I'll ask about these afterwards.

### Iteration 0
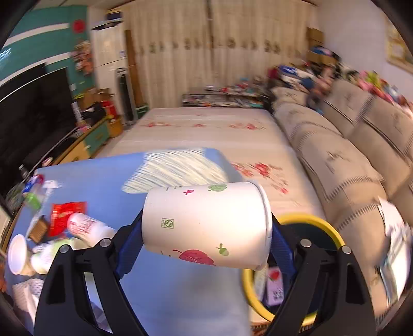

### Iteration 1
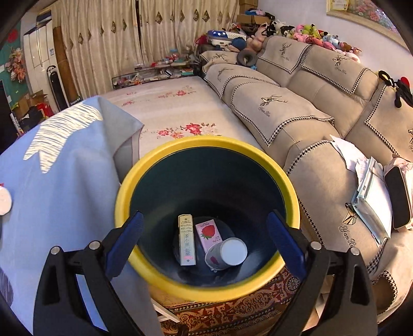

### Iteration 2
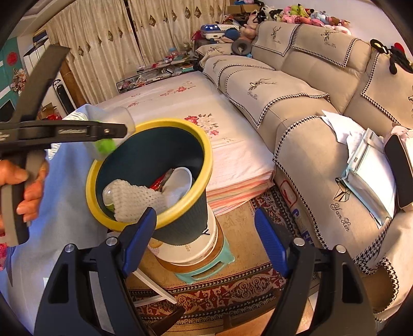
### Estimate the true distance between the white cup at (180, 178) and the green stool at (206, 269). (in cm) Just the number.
32.8

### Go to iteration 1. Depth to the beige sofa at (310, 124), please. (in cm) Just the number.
69.5

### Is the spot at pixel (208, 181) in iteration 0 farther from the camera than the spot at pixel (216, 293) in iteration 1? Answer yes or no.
Yes

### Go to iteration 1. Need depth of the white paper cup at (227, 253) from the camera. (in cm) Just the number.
25.3

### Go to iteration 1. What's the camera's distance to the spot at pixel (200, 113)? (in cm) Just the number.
124.1

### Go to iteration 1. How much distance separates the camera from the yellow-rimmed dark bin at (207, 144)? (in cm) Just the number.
25.5

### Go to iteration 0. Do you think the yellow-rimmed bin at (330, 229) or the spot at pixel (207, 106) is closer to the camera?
yellow-rimmed bin at (330, 229)

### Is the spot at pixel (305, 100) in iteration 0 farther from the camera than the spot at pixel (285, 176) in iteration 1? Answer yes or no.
Yes

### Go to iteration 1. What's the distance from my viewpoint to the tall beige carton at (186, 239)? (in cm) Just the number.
31.0

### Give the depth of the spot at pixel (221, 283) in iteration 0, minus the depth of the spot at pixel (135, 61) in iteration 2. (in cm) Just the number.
-184.5

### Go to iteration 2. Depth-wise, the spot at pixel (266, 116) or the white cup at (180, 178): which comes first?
white cup at (180, 178)

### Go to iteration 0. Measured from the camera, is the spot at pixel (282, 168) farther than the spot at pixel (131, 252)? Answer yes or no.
Yes

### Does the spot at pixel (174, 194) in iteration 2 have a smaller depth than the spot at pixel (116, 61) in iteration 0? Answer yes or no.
Yes

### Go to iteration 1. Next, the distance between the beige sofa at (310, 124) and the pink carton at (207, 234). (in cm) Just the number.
76.4

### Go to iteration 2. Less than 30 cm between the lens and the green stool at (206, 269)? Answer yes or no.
No

